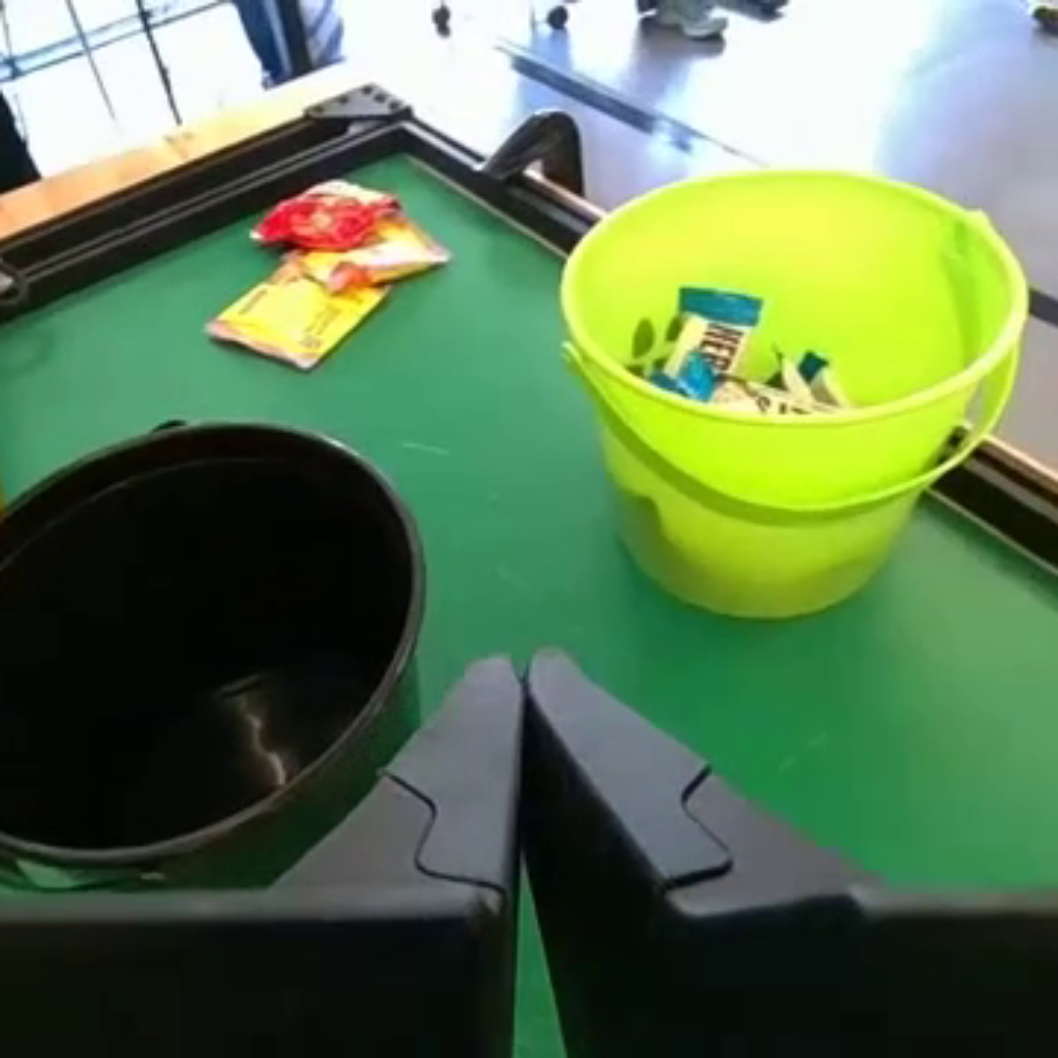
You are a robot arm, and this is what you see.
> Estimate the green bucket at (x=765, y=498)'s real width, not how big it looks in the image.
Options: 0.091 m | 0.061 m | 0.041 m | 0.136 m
0.136 m
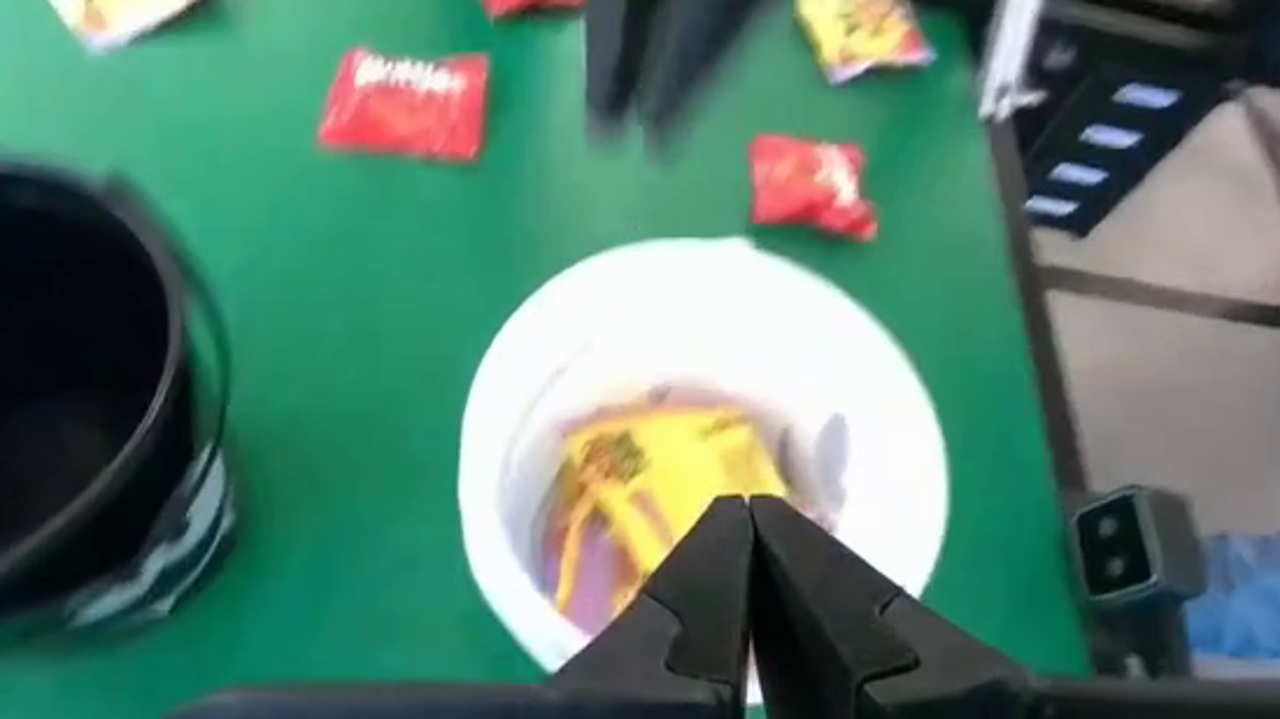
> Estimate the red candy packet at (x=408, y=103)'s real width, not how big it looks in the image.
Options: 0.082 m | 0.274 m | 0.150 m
0.082 m
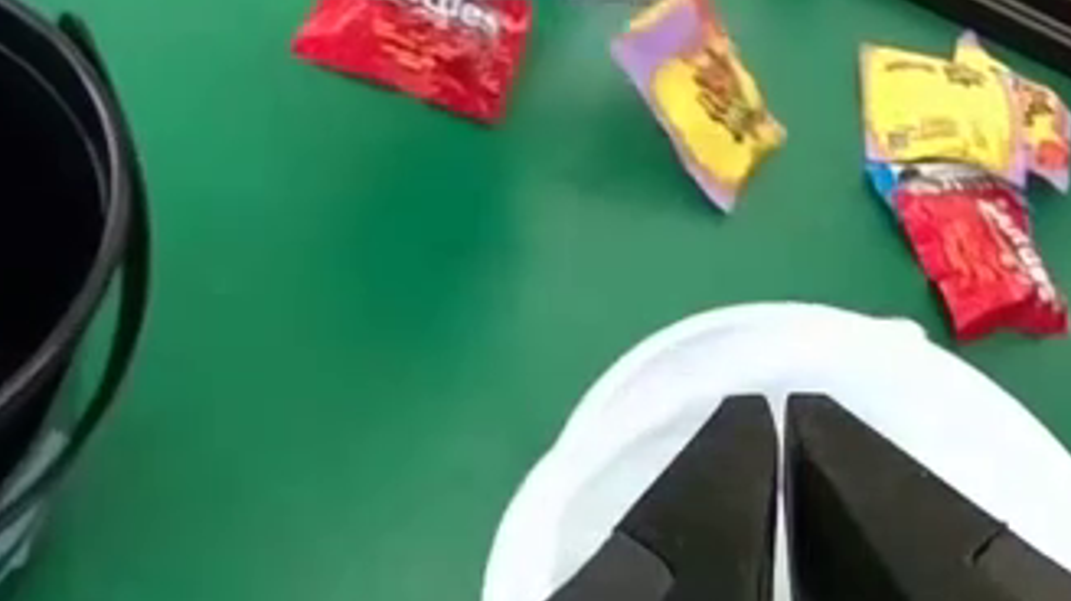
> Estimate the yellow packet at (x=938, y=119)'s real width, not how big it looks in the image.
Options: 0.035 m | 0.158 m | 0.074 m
0.074 m
